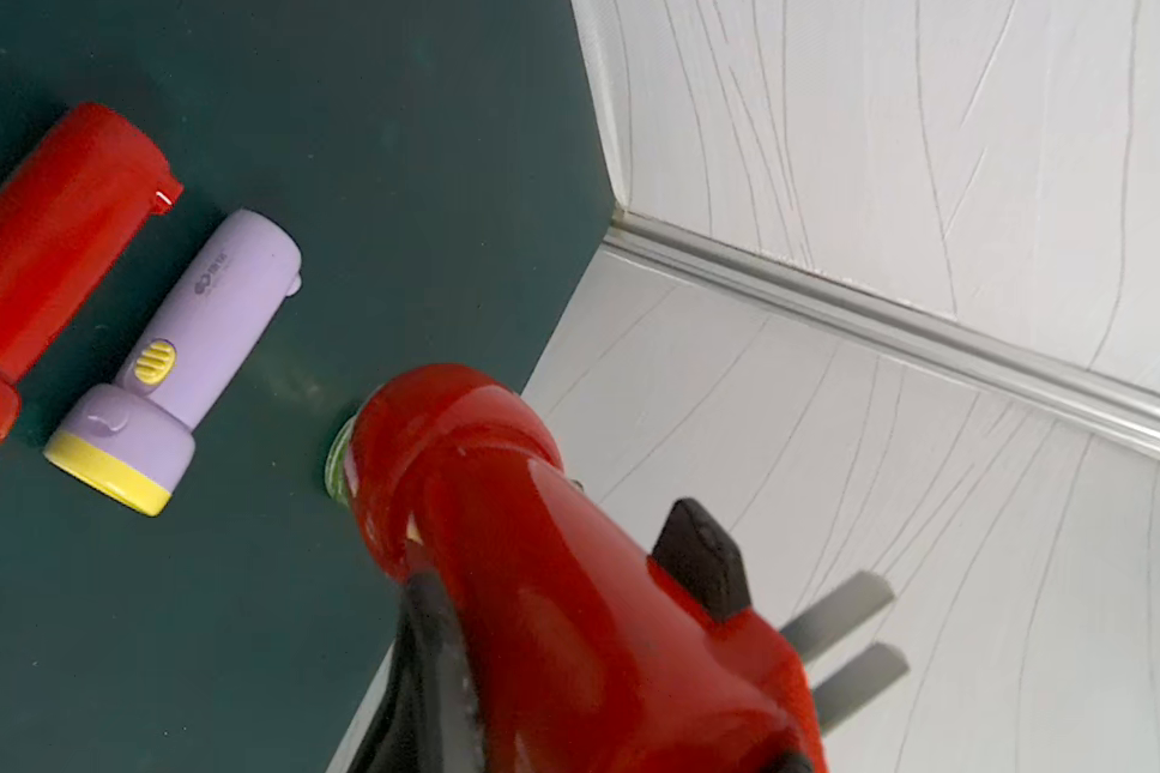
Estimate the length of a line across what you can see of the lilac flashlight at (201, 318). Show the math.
Physical size: about 11.8 cm
Opposite edges: (98, 488), (264, 217)
Size in the image = sqrt((264 - 98)^2 + (488 - 217)^2) = 318 px
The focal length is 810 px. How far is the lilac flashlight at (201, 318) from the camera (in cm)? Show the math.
Distance = focal length * physical size / size in the image = 810 * 11.8 / 318 = 30.1 cm
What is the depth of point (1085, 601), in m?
0.614
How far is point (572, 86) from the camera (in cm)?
57.8
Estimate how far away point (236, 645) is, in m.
0.459
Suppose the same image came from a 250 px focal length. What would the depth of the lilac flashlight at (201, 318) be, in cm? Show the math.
Distance = focal length * physical size / size in the image = 250 * 11.8 / 318 = 9.3 cm
